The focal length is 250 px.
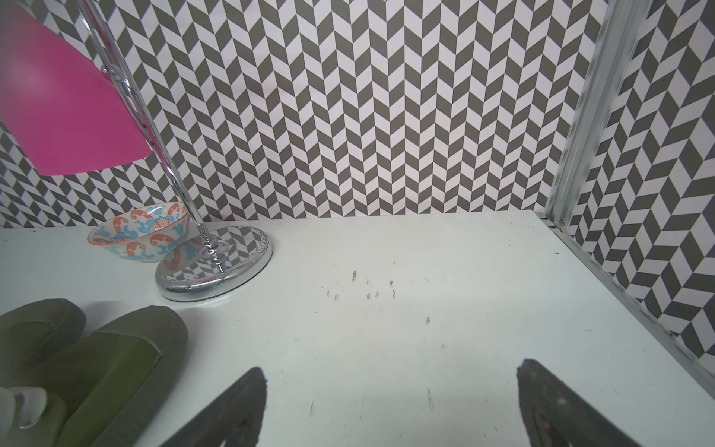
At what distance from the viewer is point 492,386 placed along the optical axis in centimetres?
21.7

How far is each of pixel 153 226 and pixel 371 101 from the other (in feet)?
1.41

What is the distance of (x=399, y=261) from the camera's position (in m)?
0.36

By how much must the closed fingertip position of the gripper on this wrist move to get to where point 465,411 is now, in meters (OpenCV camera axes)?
(0.075, 0.086, 0.107)

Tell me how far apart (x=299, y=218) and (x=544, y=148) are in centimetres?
46.4

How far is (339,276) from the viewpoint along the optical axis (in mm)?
341

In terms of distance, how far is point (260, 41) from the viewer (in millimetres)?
375

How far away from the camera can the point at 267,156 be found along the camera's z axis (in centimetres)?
45.4

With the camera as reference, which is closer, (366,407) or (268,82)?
(366,407)

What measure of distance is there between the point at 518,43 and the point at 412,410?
465mm

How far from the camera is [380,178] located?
469 millimetres

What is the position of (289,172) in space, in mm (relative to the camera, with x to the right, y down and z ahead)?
(-143, -99, 468)

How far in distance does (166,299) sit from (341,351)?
0.24 m

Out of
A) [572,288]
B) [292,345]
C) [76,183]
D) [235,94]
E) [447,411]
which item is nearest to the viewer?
[447,411]

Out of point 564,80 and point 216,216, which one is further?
point 216,216

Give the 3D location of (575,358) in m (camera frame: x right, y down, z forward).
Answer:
(0.197, 0.113, 0.236)

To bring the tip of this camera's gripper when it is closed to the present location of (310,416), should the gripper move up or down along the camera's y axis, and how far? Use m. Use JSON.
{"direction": "down", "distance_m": 0.090}

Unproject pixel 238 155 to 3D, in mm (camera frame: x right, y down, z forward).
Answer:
(-232, -125, 453)

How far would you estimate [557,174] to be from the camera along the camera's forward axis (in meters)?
0.46

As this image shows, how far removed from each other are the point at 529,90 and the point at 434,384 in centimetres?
42.6

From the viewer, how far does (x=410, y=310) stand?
11.34 inches

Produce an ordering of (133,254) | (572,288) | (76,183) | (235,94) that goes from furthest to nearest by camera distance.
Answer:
(76,183) > (235,94) > (133,254) > (572,288)

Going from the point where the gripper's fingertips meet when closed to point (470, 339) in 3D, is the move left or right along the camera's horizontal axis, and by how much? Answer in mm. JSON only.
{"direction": "right", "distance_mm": 101}

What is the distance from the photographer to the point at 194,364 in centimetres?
24.0

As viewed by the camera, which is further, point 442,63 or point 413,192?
point 413,192

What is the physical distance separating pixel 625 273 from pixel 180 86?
0.72 metres

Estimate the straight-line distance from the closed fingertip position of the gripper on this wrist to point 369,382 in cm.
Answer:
15.0
